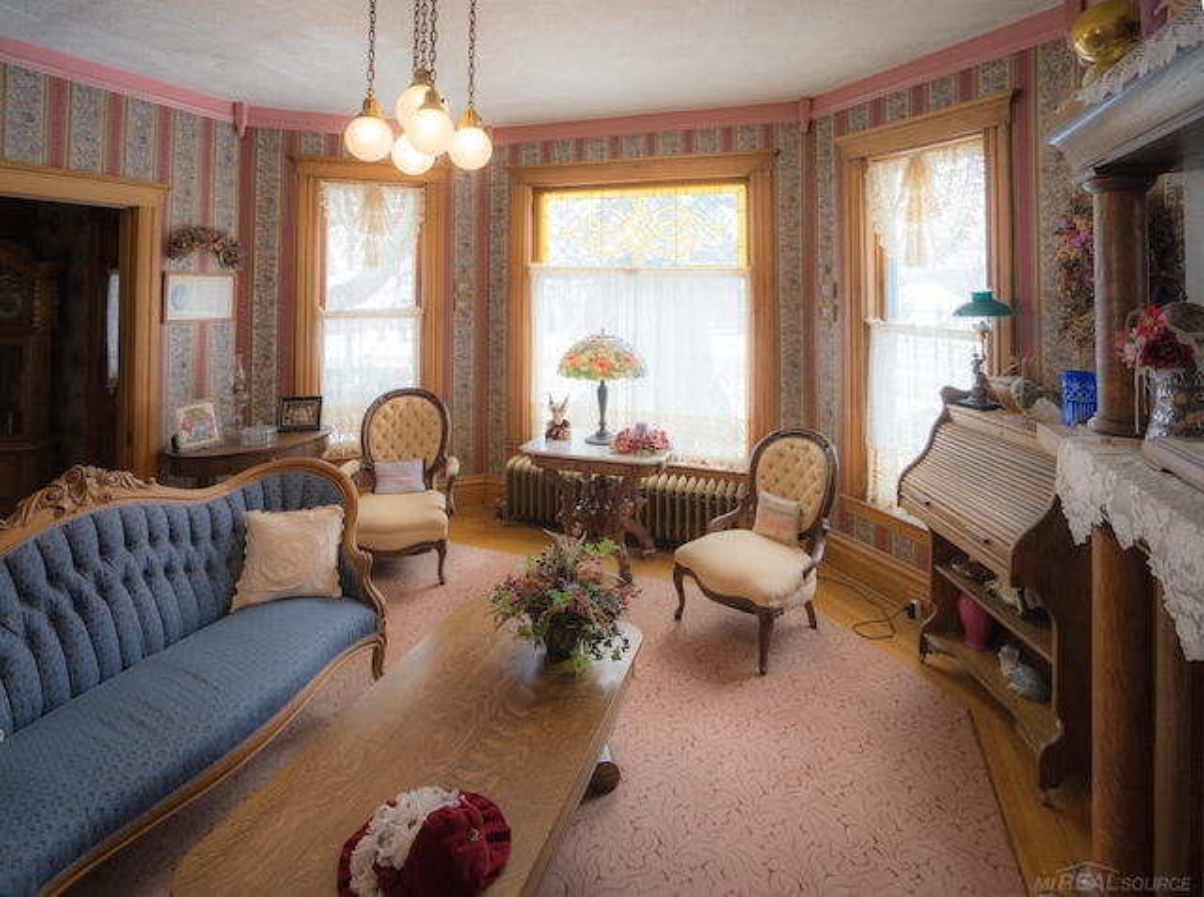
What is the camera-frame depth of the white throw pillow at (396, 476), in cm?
485.5
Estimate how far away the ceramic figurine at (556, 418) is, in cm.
490.2
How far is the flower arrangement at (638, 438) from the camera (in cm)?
455.5
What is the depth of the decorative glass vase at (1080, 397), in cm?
267.8
